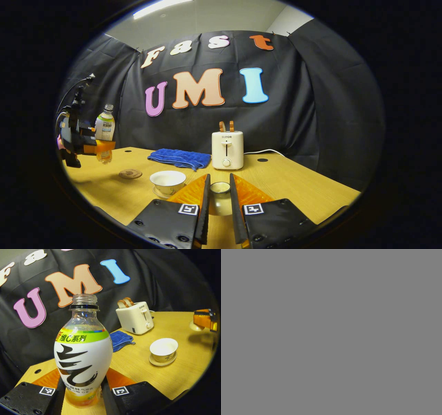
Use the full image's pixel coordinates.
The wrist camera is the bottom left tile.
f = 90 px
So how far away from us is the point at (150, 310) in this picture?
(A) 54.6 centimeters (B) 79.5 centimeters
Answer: (B)
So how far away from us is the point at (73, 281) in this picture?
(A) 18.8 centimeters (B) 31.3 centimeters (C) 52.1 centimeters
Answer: (C)
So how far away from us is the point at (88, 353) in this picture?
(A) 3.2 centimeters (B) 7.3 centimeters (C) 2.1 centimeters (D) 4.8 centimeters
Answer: (B)
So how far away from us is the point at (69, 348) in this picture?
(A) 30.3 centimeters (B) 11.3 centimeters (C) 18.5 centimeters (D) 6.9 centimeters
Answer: (D)
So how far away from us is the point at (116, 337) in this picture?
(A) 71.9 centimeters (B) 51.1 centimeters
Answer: (B)
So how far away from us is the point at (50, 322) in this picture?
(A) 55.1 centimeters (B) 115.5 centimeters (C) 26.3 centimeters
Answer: (A)
